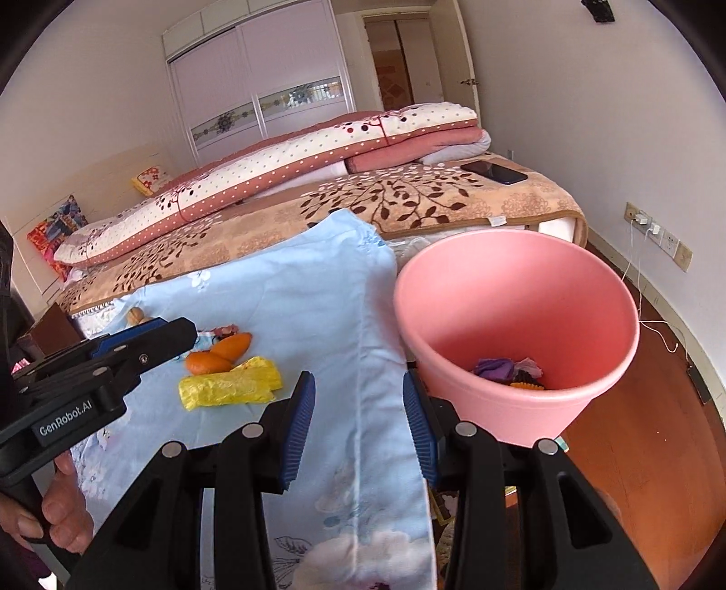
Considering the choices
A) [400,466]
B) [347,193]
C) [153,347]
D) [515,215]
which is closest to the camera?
[153,347]

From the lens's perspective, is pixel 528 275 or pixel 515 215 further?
pixel 515 215

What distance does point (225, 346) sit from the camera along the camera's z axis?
0.849ft

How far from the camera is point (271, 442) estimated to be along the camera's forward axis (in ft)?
0.247

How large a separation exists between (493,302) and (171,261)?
654 mm

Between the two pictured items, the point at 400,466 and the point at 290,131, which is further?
the point at 290,131

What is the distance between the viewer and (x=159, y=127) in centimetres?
167.7

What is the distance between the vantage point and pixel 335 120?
4.583 feet

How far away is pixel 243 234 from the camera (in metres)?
0.522

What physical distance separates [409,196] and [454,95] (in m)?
2.860

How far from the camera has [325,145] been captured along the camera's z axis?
0.587 metres

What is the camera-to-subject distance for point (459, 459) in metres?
0.070

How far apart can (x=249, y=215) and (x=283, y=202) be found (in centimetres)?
8.4

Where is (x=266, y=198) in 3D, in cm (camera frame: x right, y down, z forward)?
(-24.2, -28.4, 65.3)

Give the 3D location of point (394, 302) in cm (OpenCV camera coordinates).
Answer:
(2.7, -0.5, 22.1)

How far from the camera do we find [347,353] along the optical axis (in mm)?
222

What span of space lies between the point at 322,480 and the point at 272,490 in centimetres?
10.5
